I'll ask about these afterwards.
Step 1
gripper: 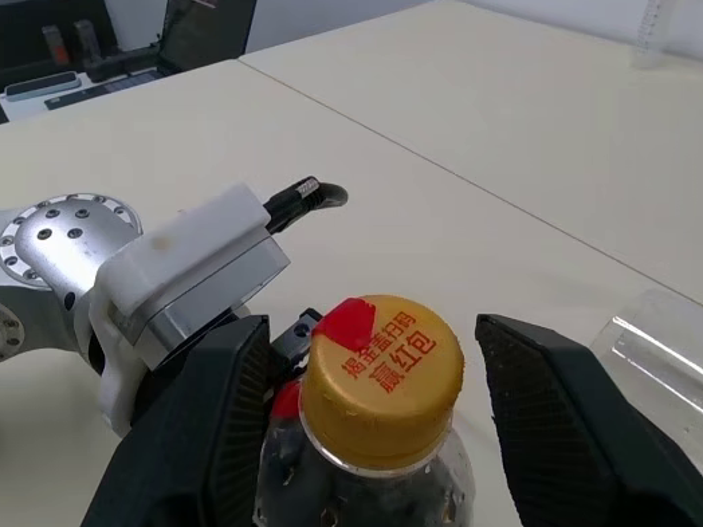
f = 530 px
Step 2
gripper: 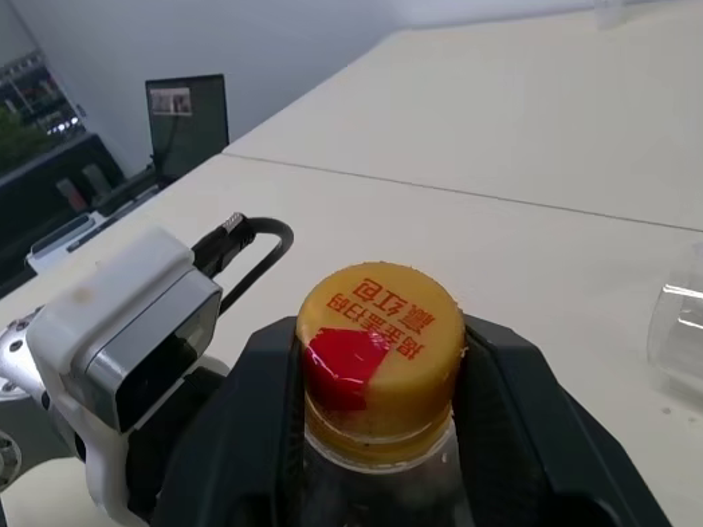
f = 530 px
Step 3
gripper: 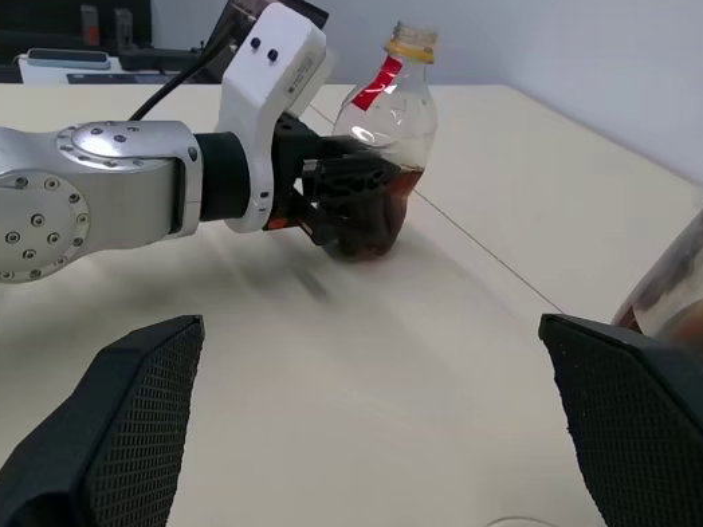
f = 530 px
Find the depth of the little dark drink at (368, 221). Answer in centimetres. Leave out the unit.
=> 35.2
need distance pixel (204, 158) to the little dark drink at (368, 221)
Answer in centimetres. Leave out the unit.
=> 12.0
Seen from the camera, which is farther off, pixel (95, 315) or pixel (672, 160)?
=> pixel (672, 160)
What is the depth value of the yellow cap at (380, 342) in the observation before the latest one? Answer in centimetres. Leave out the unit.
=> 8.3
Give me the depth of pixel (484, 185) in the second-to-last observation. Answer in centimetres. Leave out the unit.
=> 43.2
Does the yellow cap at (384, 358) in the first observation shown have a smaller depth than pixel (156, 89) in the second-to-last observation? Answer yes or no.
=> Yes
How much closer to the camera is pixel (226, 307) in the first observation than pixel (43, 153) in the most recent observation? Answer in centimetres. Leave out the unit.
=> 9.1
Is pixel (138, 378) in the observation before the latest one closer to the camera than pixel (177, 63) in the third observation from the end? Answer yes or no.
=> Yes
